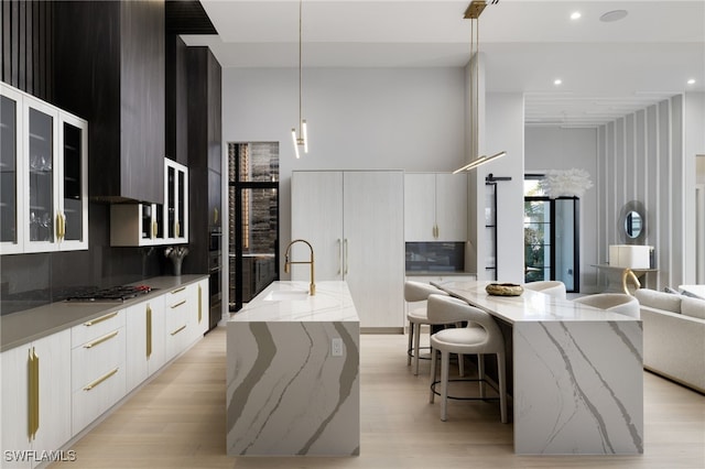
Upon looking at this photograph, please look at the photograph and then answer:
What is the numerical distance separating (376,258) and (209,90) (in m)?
2.87

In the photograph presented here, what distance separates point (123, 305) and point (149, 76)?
6.25ft

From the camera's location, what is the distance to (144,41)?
3.73 m

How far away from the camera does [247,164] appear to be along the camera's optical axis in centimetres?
625

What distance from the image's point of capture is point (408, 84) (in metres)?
6.16

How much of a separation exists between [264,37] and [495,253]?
4.17m

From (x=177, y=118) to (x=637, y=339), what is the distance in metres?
4.80

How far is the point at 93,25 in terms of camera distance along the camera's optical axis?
3.29m

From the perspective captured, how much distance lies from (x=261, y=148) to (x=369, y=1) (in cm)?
254

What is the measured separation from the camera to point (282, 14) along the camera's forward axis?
4.64 m

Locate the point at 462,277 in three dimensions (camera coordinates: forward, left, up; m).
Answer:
(5.81, -1.38, -0.55)

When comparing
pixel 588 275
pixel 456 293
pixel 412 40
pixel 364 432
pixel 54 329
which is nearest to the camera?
pixel 54 329

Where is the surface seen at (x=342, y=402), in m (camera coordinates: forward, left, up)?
(2.56, 0.06, -0.93)

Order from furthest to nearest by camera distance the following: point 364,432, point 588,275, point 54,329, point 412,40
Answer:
point 588,275, point 412,40, point 364,432, point 54,329

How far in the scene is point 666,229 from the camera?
738 cm

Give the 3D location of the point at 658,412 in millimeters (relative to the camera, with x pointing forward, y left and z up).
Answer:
(3230, -2141, -1246)

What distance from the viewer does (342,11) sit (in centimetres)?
454

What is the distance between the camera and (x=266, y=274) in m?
6.29

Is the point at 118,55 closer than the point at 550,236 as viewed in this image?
Yes

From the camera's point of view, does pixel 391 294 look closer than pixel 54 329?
No

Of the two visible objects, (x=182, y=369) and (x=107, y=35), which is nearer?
(x=107, y=35)

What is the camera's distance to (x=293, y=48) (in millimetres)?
5535

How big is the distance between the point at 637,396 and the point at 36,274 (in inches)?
148
